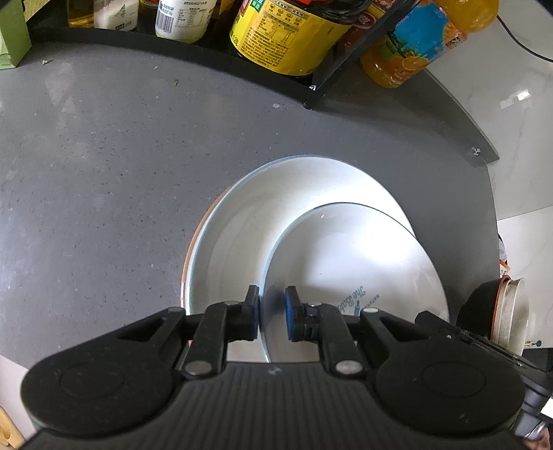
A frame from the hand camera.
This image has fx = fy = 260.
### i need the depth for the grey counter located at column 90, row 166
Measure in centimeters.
15.2

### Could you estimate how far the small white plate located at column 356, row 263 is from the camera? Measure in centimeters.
18.5

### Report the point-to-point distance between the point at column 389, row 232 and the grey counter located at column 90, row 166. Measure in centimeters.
23.6

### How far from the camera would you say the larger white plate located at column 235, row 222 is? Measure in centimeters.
15.7

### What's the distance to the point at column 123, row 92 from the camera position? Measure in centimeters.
17.0

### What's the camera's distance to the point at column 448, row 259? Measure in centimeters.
30.9

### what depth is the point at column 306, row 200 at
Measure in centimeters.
18.7

